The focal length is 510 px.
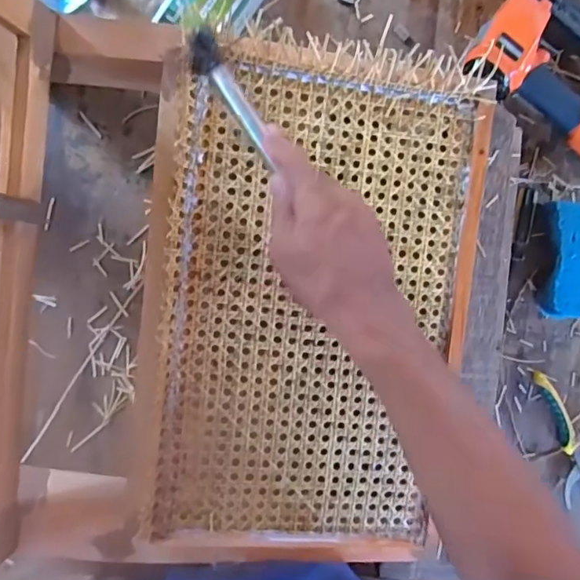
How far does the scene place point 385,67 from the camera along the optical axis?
1.460 feet

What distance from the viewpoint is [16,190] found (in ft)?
1.396

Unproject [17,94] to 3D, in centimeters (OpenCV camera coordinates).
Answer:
(-22.3, -16.1, 41.8)

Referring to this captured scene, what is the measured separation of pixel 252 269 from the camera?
18.55 inches

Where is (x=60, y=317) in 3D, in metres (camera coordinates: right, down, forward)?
(-0.259, 0.031, 0.585)

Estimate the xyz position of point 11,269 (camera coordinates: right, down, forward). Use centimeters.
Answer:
(-23.2, -1.7, 43.1)

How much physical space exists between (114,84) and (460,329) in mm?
437

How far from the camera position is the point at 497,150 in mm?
509

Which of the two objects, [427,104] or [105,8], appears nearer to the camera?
[427,104]

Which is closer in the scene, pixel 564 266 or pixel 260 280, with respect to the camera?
pixel 260 280

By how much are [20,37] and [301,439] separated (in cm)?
42.8

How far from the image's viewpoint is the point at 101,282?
58.3 cm

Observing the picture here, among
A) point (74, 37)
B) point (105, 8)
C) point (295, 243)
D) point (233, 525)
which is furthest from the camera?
point (105, 8)

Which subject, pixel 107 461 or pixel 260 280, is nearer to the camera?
pixel 260 280

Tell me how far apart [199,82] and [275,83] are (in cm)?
6.8

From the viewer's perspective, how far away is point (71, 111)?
56.8 centimetres

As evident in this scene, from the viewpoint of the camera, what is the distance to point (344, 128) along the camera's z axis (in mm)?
467

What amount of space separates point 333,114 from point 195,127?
0.417ft

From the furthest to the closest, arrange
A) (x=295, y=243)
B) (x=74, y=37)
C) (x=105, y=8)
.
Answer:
(x=105, y=8) > (x=74, y=37) > (x=295, y=243)

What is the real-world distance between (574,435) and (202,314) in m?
0.488

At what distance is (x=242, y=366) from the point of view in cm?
48.1

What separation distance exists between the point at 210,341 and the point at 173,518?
0.170m

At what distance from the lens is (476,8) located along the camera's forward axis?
0.562 metres
